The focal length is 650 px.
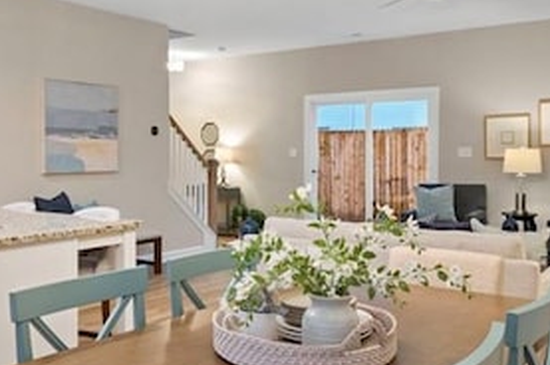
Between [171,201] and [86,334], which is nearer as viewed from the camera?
[86,334]

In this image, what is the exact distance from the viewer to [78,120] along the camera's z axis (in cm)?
625

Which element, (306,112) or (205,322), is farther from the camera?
(306,112)

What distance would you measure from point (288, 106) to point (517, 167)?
349cm

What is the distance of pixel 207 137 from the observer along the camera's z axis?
9776mm

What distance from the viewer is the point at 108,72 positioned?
6574 millimetres

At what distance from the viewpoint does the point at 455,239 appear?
3.67m

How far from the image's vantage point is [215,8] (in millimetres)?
6553

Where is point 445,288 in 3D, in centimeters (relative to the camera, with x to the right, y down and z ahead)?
(67, 41, 262)

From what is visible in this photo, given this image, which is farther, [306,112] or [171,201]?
[306,112]

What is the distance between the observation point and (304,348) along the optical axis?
148 cm

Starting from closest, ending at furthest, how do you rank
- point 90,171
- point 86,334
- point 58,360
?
1. point 58,360
2. point 86,334
3. point 90,171

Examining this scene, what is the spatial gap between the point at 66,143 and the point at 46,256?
3.40m

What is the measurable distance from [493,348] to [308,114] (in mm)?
8138

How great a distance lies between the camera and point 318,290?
5.06ft

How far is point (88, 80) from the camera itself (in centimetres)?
637

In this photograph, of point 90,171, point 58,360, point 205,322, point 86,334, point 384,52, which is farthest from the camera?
point 384,52

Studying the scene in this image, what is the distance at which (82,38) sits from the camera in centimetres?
629

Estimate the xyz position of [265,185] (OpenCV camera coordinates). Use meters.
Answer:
(-0.16, 0.03, 9.70)

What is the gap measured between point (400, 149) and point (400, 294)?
6.44 metres

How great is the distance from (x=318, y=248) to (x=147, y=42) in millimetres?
5864

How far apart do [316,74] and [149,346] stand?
780cm

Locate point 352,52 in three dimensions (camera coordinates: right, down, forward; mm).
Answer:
(1038, -1780, 8815)
